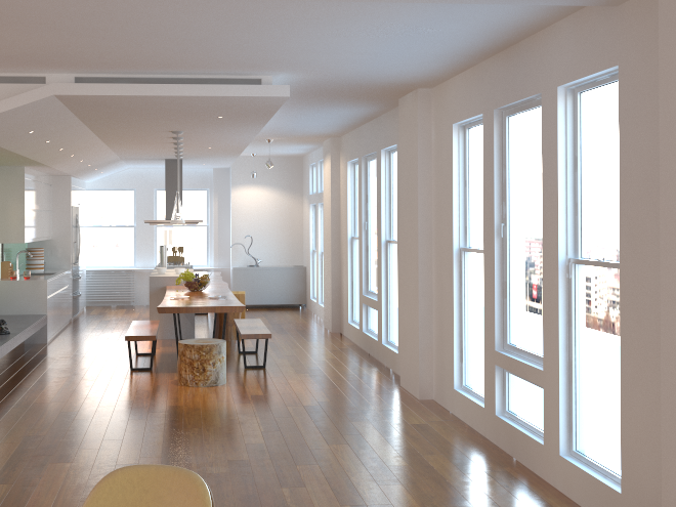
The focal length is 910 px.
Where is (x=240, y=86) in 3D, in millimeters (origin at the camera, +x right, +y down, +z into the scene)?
(-753, -1287, 6923)

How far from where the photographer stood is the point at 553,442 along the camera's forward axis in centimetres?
549

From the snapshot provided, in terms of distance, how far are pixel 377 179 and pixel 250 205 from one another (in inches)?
254

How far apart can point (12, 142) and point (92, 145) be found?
2539mm

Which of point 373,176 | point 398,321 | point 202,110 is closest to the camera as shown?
point 202,110

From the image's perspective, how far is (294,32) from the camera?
5.44 metres

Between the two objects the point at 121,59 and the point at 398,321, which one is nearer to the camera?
the point at 121,59

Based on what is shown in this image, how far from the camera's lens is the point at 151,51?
5983 millimetres

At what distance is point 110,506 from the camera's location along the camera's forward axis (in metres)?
3.02

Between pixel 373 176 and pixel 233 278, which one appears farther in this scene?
pixel 233 278

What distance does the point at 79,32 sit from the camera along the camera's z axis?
17.4 feet

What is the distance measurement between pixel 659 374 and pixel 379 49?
9.39ft

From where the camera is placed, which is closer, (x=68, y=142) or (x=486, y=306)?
(x=486, y=306)

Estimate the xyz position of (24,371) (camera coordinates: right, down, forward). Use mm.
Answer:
(-3272, 1232, 9310)

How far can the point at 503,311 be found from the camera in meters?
6.45

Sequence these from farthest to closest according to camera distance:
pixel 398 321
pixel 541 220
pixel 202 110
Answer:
pixel 398 321
pixel 202 110
pixel 541 220

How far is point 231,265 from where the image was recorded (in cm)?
1631

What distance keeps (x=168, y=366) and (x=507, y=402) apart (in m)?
4.44

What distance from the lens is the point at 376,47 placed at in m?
5.99

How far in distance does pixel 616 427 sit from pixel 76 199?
1126 cm

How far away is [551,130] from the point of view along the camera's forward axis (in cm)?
542

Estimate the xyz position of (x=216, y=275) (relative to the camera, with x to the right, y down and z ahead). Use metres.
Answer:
(-1.91, 0.34, 14.20)

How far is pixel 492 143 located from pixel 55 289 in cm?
764
